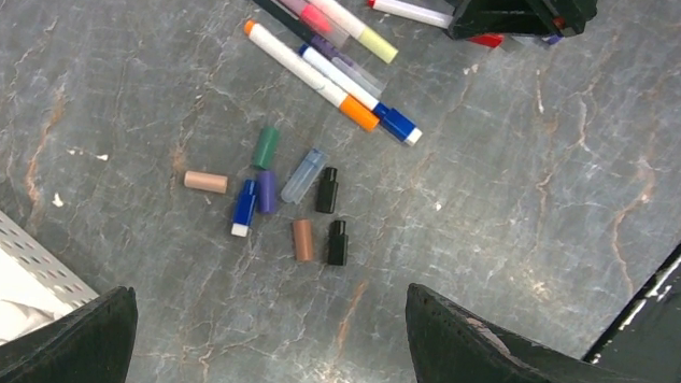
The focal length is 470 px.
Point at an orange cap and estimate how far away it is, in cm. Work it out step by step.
Pixel: (352, 108)
Opposite edges: (343, 101), (374, 126)
Size in pixels = √((374 - 343)² + (126 - 101)²) = 40 px
Real size ≈ 3.0 cm
Distance from the camera = focal length × real size / size in pixels = 470 × 3.0 / 40 = 35.2 cm
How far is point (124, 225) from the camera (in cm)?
35.0
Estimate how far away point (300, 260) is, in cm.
34.4
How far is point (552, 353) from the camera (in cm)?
9.0
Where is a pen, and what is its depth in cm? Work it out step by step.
Pixel: (266, 41)
Opposite edges: (245, 25), (375, 126)
Size in pixels = √((375 - 245)² + (126 - 25)²) = 165 px
Real size ≈ 12.3 cm
Distance from the camera = focal length × real size / size in pixels = 470 × 12.3 / 165 = 35.0 cm
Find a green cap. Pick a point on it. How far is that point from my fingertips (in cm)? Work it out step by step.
Where the fingertips would meet: at (269, 297), depth ≈ 14.9 cm
Green cap: at (263, 156), depth ≈ 34.2 cm
Ahead = object depth - fingertip depth = 34.2 - 14.9 = 19.3 cm
Right of the fingertips ≈ -0.7 cm
Down from the fingertips ≈ -7.9 cm
Straight-line distance = √(ahead² + right² + down²) = √(19.3² + (-0.7)² + (-7.9)²) = 20.9 cm
